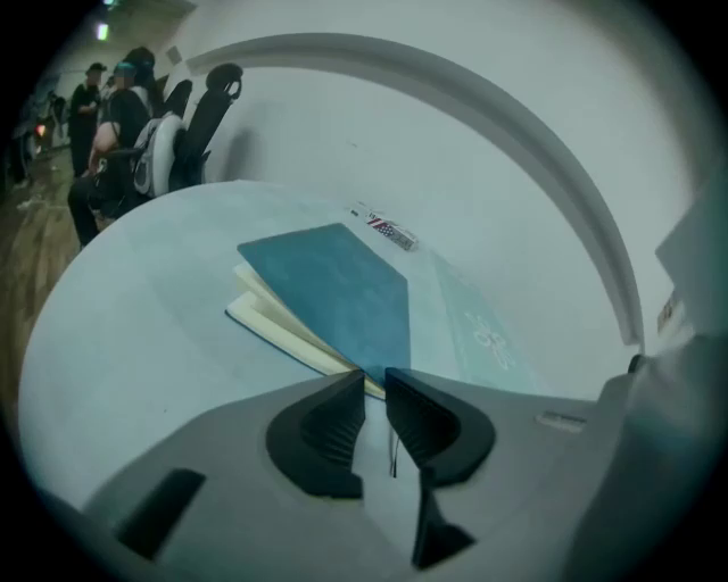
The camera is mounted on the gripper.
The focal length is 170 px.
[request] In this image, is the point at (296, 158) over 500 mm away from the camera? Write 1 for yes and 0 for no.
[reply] 1
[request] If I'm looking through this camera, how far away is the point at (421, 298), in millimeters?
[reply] About 293 mm.
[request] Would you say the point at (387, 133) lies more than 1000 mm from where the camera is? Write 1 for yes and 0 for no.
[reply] 0
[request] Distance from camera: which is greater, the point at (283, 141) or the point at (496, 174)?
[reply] The point at (283, 141).
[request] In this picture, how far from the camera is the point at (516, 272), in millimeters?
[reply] About 711 mm.
